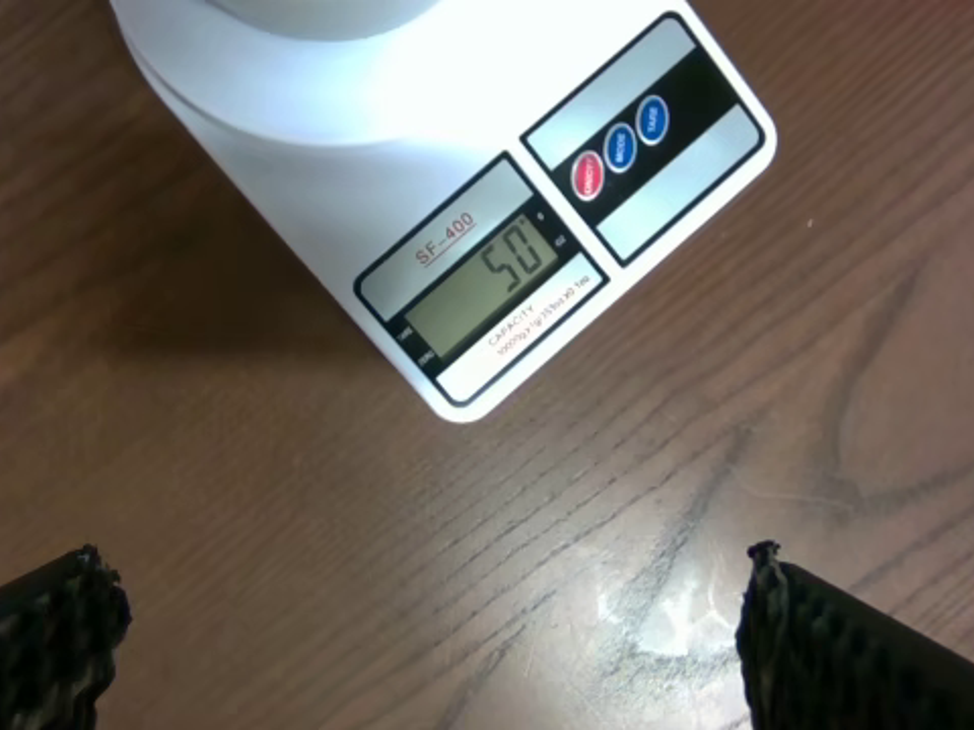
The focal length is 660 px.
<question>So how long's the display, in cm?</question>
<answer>Around 5.2 cm, longest side.</answer>
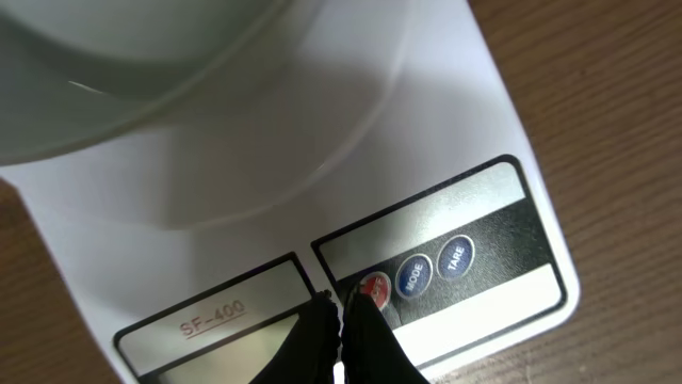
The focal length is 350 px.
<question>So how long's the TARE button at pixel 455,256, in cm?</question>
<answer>Around 1.5 cm, longest side.</answer>
